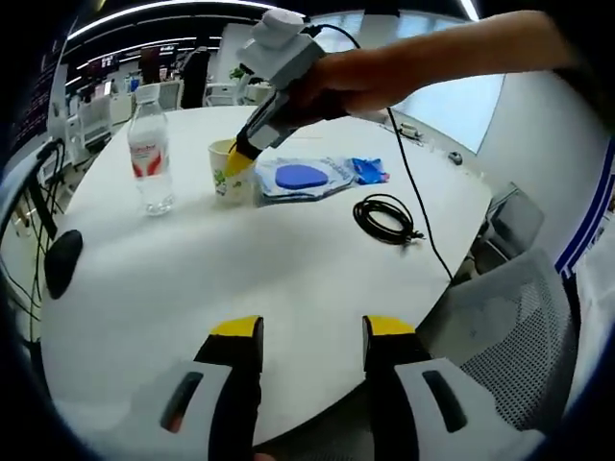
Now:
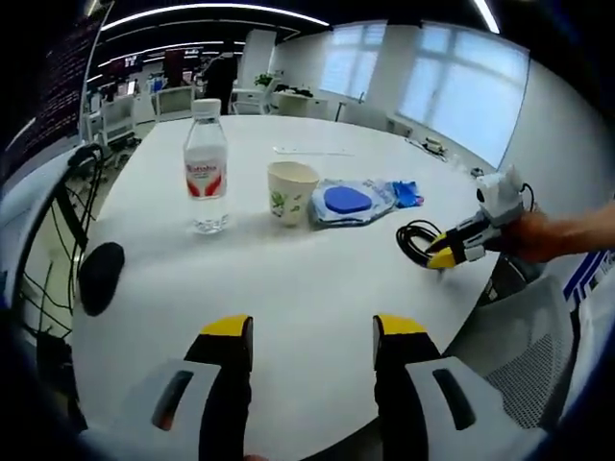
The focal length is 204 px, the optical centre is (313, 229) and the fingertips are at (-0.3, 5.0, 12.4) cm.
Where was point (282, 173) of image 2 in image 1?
[219, 149]
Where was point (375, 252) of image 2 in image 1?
[330, 227]
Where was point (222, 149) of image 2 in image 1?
[162, 129]
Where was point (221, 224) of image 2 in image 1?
[167, 204]
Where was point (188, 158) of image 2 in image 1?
[131, 141]
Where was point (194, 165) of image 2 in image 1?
[135, 146]
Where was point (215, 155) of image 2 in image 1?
[155, 135]
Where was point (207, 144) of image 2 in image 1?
[147, 126]
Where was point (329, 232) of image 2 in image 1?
[276, 208]
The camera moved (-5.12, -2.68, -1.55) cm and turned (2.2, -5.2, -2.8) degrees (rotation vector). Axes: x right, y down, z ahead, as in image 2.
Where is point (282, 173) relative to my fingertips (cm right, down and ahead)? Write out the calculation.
Match in image 1: (219, 149)
Lens distortion: too large to triangulate
Depth by eye ≈ 28.5 cm
Right of the camera ≈ -4.6 cm
Down from the camera ≈ -8.1 cm
Offset = (right, down, depth) - fingertips = (-4.6, -8.1, 28.5) - (-0.3, 5.0, 12.4) = (-4.3, -13.1, 16.1) cm
Between the fingers? no
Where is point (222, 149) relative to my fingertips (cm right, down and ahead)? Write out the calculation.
Match in image 1: (162, 129)
Lens distortion: too large to triangulate
Depth by eye ≈ 19.8 cm
Right of the camera ≈ -10.2 cm
Down from the camera ≈ -8.9 cm
Offset = (right, down, depth) - fingertips = (-10.2, -8.9, 19.8) - (-0.3, 5.0, 12.4) = (-9.9, -13.9, 7.4) cm
Between the fingers? no
